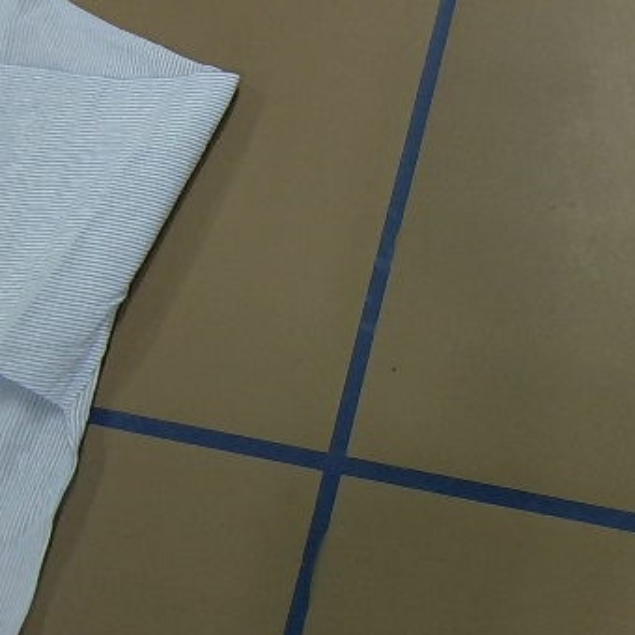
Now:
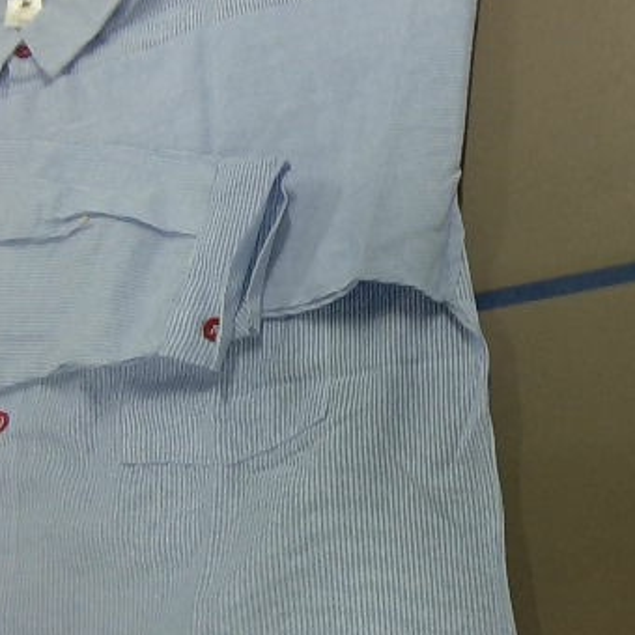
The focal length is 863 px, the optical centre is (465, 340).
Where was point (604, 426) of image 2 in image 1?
[140, 564]
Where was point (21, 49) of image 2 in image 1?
out of view
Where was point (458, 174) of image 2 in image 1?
[121, 299]
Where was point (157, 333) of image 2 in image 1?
out of view
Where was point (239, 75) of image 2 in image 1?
out of view
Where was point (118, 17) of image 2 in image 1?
out of view
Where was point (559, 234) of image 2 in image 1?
[181, 384]
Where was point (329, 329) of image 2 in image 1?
out of view
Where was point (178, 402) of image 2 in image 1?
out of view
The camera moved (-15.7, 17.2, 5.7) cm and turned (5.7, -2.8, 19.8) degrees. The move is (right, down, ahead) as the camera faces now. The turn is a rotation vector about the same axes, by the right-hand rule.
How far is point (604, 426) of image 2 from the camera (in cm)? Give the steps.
Same point in image 1: (140, 564)
Lens distortion: small
With the camera's turn undone = (140, 564) rotated by (-5.7, 2.8, -19.8) degrees = (287, 746)
Shift in y = 746 - 426 = 320 px
Pixels from centre = 746 - 340 = 406 px
Depth = (focal length * move down - pixels from centre * move ahead) / shift = (863 * 17.2 - 406 * 5.7) / 320 = (14843.6 - 2314.2) / 320 = 12529.4 / 320 = 39.2 cm
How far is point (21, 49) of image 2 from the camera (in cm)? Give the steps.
Same point in image 1: out of view, so can't triangulate
Estimated depth: about 53.9 cm
